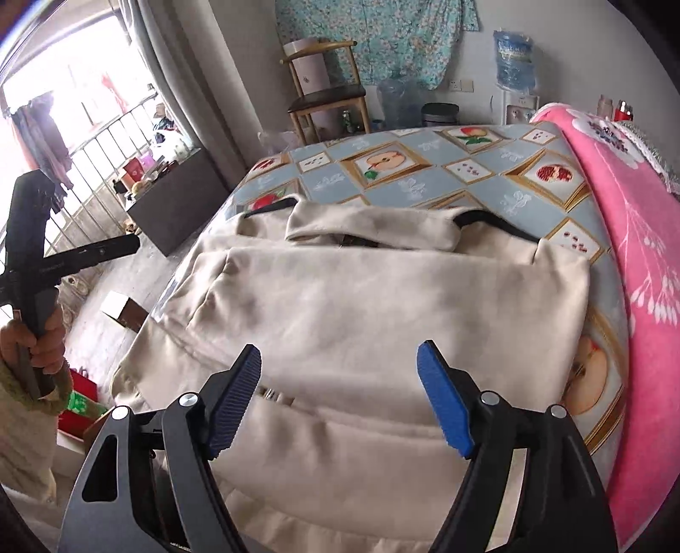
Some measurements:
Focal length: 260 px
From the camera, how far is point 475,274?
Roughly 20.9 cm from the viewpoint.

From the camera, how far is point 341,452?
Roughly 16.3 cm from the viewpoint.

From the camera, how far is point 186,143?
Roughly 119.7 cm from the viewpoint.

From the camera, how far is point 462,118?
Roughly 143.8 cm from the viewpoint.

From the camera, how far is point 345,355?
Roughly 21.0 cm from the viewpoint.

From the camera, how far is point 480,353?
Roughly 17.4 cm from the viewpoint.

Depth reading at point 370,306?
Close to 23.5 cm.

